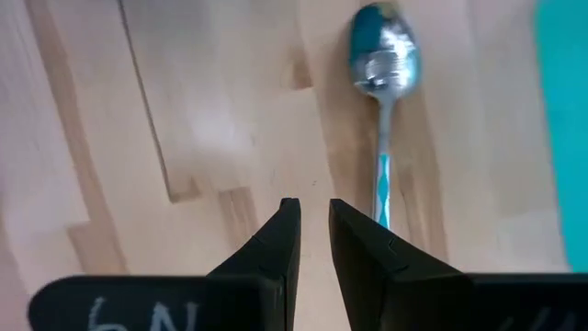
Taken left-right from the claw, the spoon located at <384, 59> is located 0.04 m to the right.
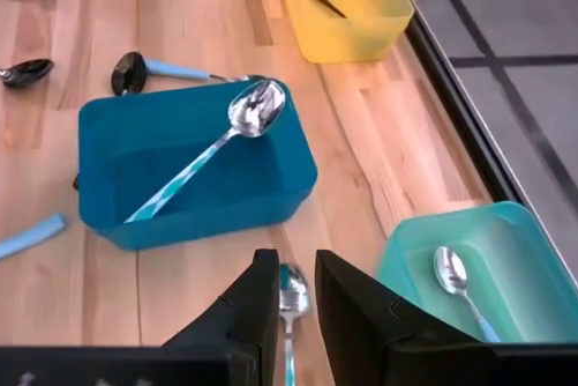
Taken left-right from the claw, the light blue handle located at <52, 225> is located 0.20 m to the left.
